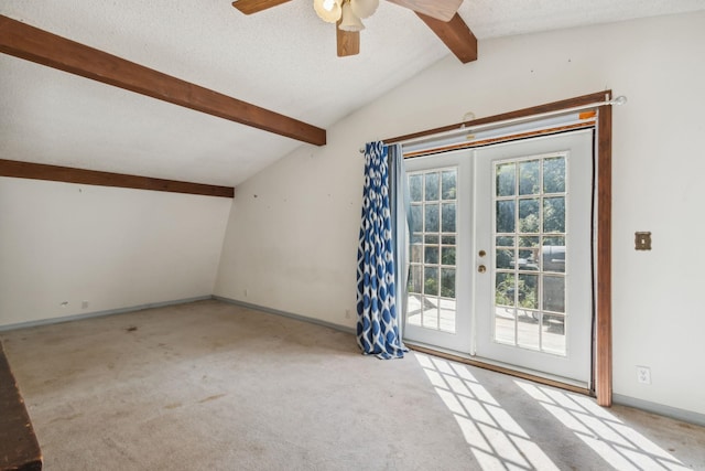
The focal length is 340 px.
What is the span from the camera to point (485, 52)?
3.00 metres

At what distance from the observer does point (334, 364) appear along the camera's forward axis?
10.2 feet

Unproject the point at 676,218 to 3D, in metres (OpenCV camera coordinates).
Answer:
(2.13, -0.11, 2.20)

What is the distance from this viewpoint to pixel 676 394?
220 centimetres

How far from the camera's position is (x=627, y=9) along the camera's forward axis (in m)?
2.27

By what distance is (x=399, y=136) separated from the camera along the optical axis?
3545mm

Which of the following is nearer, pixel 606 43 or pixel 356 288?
pixel 606 43

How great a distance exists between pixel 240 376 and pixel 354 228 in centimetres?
195

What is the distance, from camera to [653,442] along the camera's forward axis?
1.96 metres

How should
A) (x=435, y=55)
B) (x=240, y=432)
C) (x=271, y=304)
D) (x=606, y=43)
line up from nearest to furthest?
1. (x=240, y=432)
2. (x=606, y=43)
3. (x=435, y=55)
4. (x=271, y=304)

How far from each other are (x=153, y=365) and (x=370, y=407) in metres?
2.08

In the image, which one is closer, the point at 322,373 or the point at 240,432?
the point at 240,432

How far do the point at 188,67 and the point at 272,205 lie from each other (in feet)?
8.10

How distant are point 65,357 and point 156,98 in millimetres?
2615

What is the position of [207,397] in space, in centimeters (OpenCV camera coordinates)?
(-108, 120, 249)

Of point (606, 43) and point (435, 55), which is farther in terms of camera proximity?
point (435, 55)

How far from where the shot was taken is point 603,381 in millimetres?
2359

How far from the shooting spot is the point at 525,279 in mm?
2902

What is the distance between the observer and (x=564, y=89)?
261 centimetres

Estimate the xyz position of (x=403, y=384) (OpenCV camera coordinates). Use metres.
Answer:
(0.41, 1.20, 2.71)

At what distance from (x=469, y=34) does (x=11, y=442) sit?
3470mm

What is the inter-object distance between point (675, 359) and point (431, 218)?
2067 mm

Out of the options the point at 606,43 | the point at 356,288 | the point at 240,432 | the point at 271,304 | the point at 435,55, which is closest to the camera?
the point at 240,432
